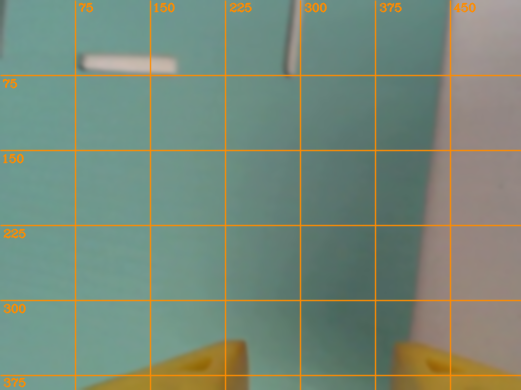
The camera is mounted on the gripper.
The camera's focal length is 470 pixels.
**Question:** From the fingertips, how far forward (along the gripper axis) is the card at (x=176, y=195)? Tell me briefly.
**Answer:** 4.6cm or so.

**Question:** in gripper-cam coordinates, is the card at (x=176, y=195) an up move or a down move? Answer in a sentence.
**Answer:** Shift up.

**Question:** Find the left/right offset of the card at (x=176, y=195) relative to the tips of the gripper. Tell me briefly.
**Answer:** About 4.1cm to the left, I think.

